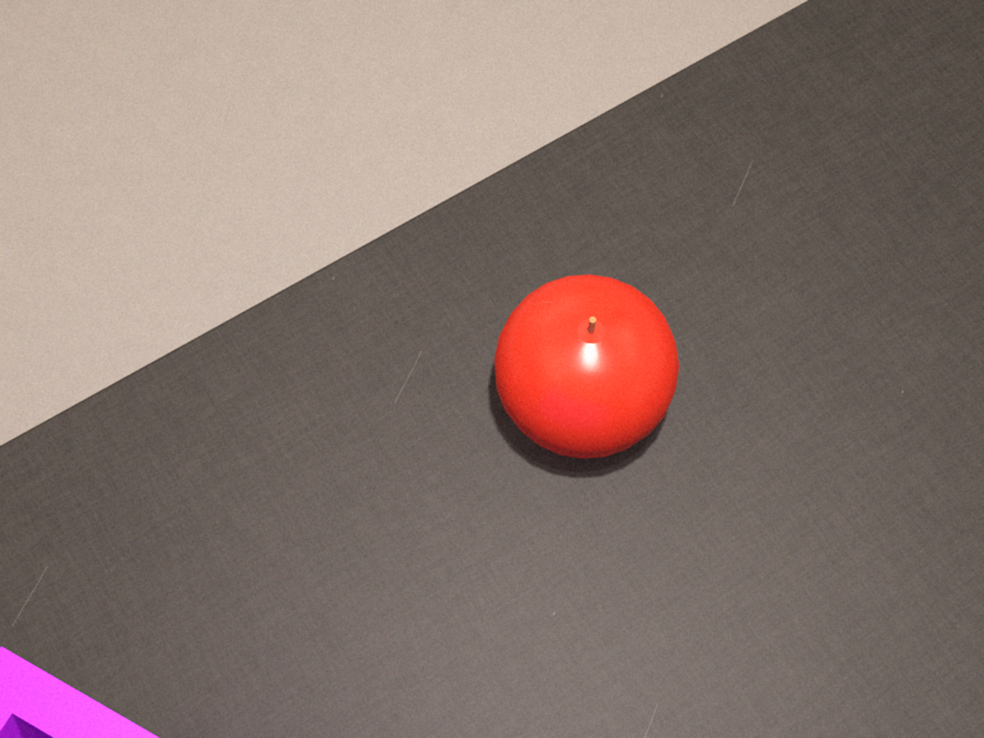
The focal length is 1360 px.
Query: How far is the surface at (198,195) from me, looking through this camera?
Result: About 1376 mm.
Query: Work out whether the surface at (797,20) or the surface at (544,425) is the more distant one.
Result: Probably the surface at (797,20).
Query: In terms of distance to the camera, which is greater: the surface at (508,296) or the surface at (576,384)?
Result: It's the surface at (508,296).
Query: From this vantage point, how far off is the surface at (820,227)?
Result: Somewhere near 603 mm.
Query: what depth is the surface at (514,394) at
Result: It's roughly 522 mm from the lens.
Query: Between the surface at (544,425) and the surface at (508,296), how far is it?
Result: approx 91 mm
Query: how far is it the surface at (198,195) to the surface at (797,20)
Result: That's roughly 853 mm.
